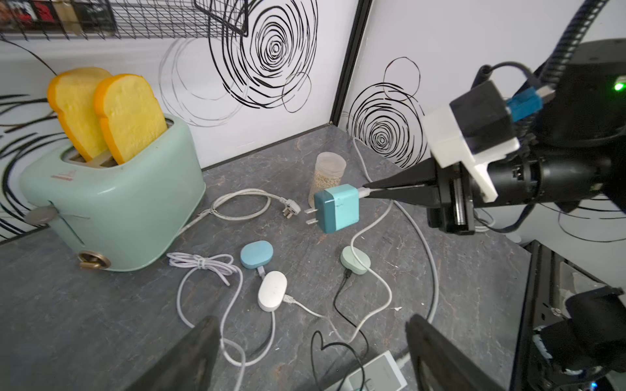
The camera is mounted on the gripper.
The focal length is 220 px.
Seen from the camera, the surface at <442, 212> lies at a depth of 22.8cm.
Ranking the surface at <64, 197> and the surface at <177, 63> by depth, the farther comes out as the surface at <177, 63>.
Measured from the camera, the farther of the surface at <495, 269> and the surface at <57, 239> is the surface at <495, 269>.
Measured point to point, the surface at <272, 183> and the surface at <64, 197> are 36.7cm apart.
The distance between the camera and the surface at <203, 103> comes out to 51.5cm.
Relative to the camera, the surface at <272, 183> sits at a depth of 57.1cm.
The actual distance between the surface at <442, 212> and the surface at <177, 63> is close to 53.0cm.
